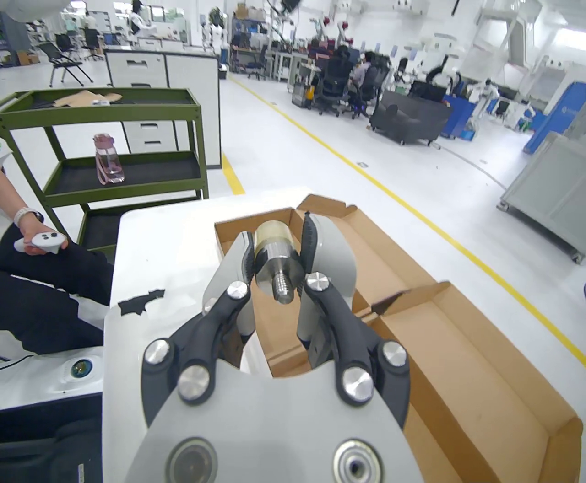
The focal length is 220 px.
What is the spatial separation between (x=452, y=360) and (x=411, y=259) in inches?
10.11

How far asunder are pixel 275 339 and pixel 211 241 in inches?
11.46

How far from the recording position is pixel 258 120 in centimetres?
320.0

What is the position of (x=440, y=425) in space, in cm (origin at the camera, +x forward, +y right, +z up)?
(29.5, 22.8, -28.8)

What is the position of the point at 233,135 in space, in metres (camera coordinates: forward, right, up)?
(2.662, -0.654, 1.171)

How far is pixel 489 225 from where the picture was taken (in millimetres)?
1843

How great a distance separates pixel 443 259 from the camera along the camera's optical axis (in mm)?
1441

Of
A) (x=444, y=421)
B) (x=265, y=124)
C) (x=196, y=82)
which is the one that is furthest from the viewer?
(x=265, y=124)

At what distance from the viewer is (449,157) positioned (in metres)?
3.027

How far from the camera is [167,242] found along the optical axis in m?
0.542

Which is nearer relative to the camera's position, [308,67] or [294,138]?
[294,138]

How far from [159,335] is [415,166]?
3.019 m

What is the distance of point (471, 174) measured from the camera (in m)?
2.674

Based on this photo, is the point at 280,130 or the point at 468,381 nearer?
the point at 468,381

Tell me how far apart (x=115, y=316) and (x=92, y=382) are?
1.228ft

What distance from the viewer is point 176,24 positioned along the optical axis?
14.068 feet

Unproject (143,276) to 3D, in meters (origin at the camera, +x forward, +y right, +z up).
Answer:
(0.466, -0.308, -0.098)

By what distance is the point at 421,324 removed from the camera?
405 millimetres

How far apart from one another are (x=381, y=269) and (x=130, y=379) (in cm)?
53.7

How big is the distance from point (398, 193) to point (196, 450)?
2.318m

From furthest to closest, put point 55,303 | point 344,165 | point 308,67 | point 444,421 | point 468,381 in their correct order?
point 308,67
point 344,165
point 55,303
point 468,381
point 444,421

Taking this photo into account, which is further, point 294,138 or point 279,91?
point 279,91

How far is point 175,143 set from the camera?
6.029ft
